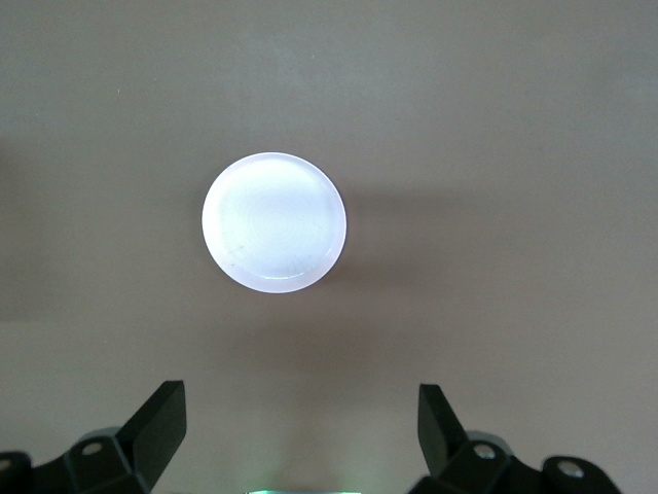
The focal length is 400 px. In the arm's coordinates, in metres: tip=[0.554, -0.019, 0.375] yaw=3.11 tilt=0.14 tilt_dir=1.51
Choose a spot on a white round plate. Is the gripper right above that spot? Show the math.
White round plate: pixel (273, 221)
Going straight down, the gripper lands at: (321, 221)
Error right in the picture ≈ -0.062 m
Error up in the picture ≈ 0.001 m
Picture right, in the arm's axes = (cos(yaw), sin(yaw)) = (cos(3.11), sin(3.11)) = (-1.000, 0.032)
Picture up, in the arm's axes = (-sin(yaw), cos(yaw)) = (-0.032, -1.000)
Move = error right × picture right + error up × picture up = -0.062 × (-1.000, 0.032) + 0.001 × (-0.032, -1.000) = (0.062, -0.003) m
New position = tip + move = (0.554, -0.019) + (0.062, -0.003) = (0.616, -0.022) m
Distance to move = √(0.062² + (-0.003)²) = 0.062 m
Lined up (within 0.02 m)? 0.062 ≥ 0.02, so no
